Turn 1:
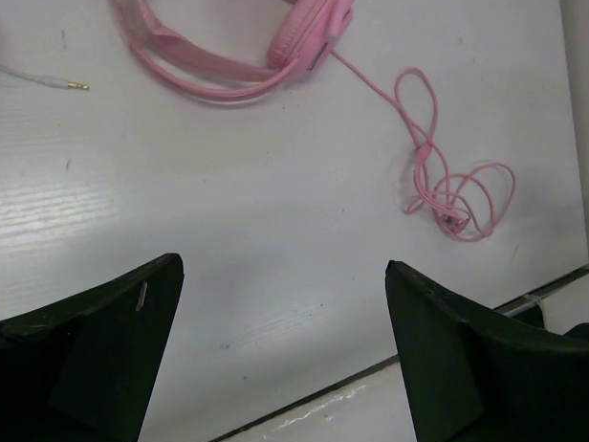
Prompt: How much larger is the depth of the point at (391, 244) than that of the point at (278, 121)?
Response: 0.069 m

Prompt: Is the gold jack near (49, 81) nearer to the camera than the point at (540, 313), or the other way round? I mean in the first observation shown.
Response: the gold jack near (49, 81)

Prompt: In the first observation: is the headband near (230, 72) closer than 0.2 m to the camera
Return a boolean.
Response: false

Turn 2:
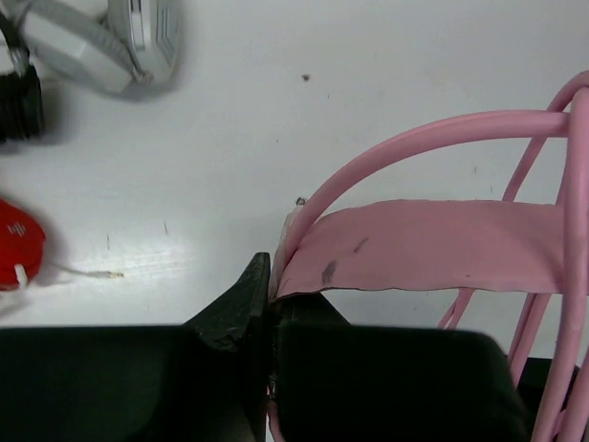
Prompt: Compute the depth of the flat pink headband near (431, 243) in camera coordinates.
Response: 0.092 m

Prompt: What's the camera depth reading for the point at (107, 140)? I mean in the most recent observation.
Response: 0.435 m

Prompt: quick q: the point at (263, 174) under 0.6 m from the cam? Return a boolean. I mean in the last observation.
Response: true

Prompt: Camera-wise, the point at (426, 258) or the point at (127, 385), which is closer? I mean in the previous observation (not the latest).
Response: the point at (127, 385)

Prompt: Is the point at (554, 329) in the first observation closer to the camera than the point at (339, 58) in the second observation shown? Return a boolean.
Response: false

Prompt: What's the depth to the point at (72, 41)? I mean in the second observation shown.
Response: 0.345 m

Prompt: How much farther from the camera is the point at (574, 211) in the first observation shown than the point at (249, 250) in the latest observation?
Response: 0.210 m

